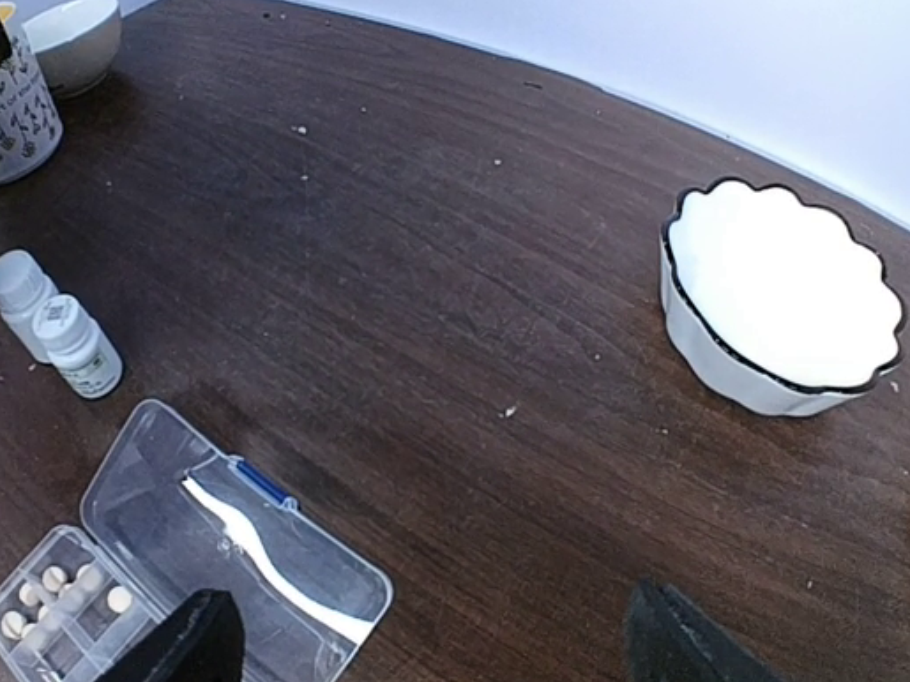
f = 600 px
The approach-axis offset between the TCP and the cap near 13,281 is 16 cm.
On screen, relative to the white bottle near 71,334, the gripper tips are lower.
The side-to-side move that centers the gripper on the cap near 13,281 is 20 cm to the left.
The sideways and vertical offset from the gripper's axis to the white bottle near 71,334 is 16 cm to the left and 2 cm down.
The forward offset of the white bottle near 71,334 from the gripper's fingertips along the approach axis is 15 cm.
